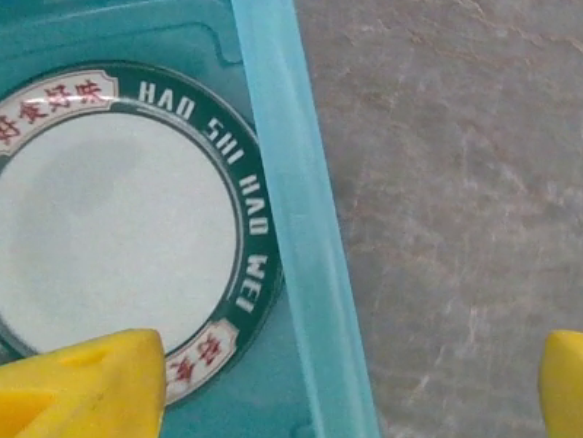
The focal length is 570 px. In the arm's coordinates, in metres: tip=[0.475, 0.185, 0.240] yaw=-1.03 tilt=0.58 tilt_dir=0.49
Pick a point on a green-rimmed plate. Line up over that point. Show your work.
Green-rimmed plate: at (99, 213)
Going straight down, the gripper lands at: (349, 319)
Gap right in the picture ≈ -0.125 m
Gap up in the picture ≈ 0.024 m
Picture right, in the arm's axes = (cos(yaw), sin(yaw)) = (cos(-1.03), sin(-1.03)) = (0.515, -0.857)
Picture up, in the arm's axes = (-sin(yaw), cos(yaw)) = (0.857, 0.515)
Move = gap right · picture right + gap up · picture up = -0.125 · (0.515, -0.857) + 0.024 · (0.857, 0.515) = (-0.044, 0.119) m
New position = tip + move = (0.475, 0.185) + (-0.044, 0.119) = (0.431, 0.304) m
Distance to move = √((-0.044)² + 0.119²) = 0.127 m
Lined up to begin with (within 0.02 m)? 0.127 ≥ 0.02, so no
